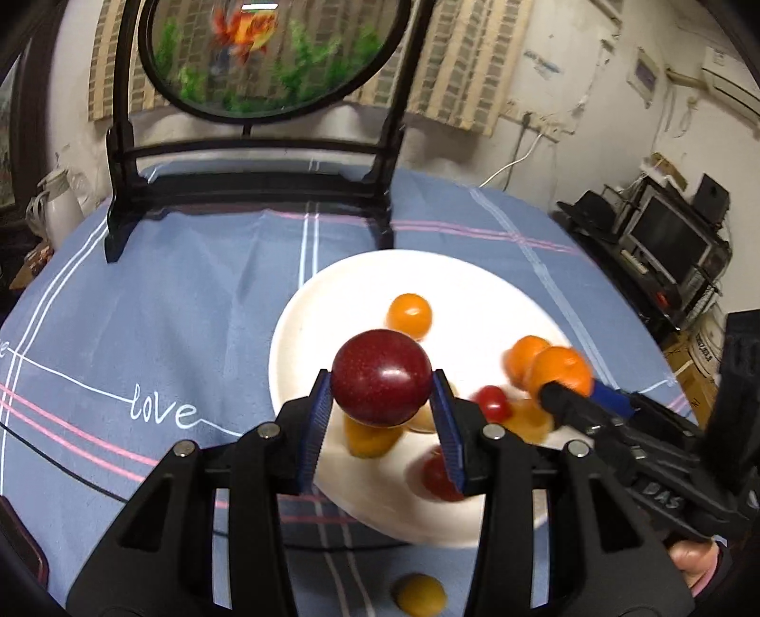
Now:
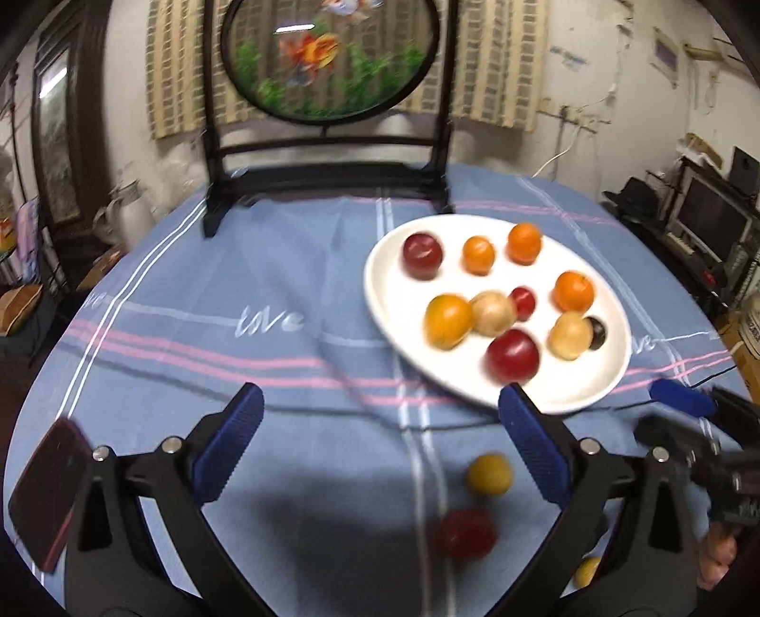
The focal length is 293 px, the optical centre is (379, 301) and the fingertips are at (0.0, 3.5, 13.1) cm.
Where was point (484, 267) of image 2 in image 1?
[417, 336]
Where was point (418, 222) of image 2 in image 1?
[347, 265]
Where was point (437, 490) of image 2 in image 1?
[364, 612]
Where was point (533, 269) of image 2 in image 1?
[481, 318]
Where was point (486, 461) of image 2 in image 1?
[417, 592]
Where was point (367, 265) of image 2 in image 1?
[275, 335]
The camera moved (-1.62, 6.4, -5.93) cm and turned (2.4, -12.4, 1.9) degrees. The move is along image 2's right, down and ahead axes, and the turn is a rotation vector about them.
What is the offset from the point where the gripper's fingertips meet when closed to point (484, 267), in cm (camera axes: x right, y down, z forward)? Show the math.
Match in image 1: (417, 336)
Lens distortion: small
With the camera's turn undone = (417, 336) rotated by (-2.4, 12.4, -1.9) degrees = (486, 348)
Parallax in y = 348 - 267 = 81 px
Pixels from centre = 348 - 301 = 47 px
Depth = (focal length × move down - pixels from centre × move ahead) / parallax = (293 × 6.4 - 47 × (-5.93)) / 81 = (1875.2 - (-278.71)) / 81 = 2153.91 / 81 = 26.6 cm
Right of the camera ≈ 10.1 cm
Down from the camera ≈ -3.2 cm
From the fingertips = (right, down, depth) - fingertips = (10.1, -3.2, 26.6) - (0.0, 3.5, 13.1) = (10.1, -6.7, 13.5) cm
Between the fingers? no
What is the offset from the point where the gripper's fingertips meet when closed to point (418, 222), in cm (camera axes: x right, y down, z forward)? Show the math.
Match in image 1: (347, 265)
Lens distortion: small
With the camera's turn undone = (347, 265) rotated by (-2.4, 12.4, -1.9) degrees = (410, 277)
Parallax in y = 277 - 222 = 55 px
Pixels from centre = 277 - 301 = -24 px
Depth = (focal length × move down - pixels from centre × move ahead) / parallax = (293 × 6.4 - (-24) × (-5.93)) / 55 = (1875.2 - 142.32) / 55 = 1732.88 / 55 = 31.5 cm
Right of the camera ≈ 4.3 cm
Down from the camera ≈ -8.7 cm
From the fingertips = (right, down, depth) - fingertips = (4.3, -8.7, 31.5) - (0.0, 3.5, 13.1) = (4.3, -12.2, 18.4) cm
Between the fingers? no
